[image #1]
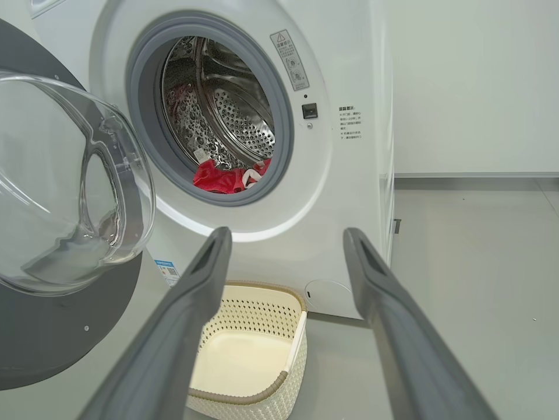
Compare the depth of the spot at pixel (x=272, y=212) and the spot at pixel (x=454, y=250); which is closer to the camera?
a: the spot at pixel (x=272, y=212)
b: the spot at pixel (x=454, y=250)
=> a
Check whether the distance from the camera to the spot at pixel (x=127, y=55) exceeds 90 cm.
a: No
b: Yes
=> a
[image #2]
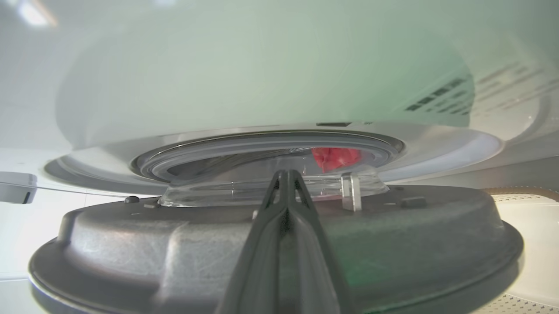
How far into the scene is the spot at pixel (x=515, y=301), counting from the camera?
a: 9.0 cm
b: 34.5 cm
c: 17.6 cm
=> b
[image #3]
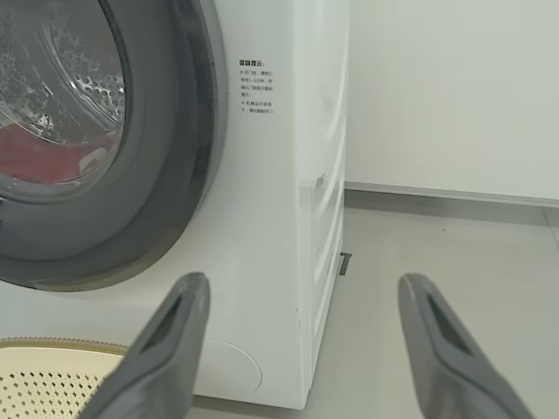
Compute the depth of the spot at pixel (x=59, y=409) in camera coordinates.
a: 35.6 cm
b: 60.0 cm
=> b
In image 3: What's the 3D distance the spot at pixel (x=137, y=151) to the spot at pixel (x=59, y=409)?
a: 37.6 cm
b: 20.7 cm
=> a
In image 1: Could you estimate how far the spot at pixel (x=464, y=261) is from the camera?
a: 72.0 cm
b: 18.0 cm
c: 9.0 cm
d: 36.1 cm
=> a
